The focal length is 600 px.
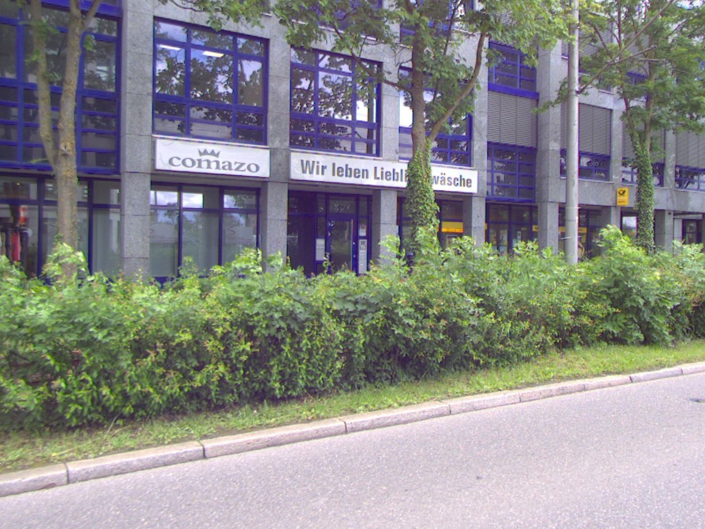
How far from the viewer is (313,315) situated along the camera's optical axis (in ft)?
18.8

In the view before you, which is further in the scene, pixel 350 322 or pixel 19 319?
pixel 350 322

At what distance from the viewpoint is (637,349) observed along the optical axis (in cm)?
823

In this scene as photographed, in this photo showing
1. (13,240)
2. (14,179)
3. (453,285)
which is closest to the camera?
(453,285)

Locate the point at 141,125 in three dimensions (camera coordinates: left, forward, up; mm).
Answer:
(5078, 14190, 3216)

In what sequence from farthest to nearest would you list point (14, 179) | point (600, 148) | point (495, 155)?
point (600, 148), point (495, 155), point (14, 179)

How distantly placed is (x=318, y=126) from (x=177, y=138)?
4328 mm

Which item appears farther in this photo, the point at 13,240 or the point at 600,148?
the point at 600,148

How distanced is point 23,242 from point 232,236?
19.4ft

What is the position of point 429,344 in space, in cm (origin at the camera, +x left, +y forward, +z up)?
(-80, 645, -81)

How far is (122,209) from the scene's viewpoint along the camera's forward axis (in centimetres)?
1412

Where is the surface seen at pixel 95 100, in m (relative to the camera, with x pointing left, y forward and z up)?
(6.21, 14.16, 3.80)

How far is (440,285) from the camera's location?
22.0 feet

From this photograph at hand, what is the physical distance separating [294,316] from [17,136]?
1100cm

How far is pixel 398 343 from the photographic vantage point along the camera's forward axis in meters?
6.56

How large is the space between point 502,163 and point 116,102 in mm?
13536

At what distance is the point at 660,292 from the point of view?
29.6ft

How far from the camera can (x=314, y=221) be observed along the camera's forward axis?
24.2 metres

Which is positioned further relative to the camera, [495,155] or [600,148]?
[600,148]

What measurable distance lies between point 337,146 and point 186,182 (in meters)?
4.67

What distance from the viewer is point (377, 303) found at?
239 inches

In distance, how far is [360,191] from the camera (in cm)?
2103

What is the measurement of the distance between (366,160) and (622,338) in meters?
10.3
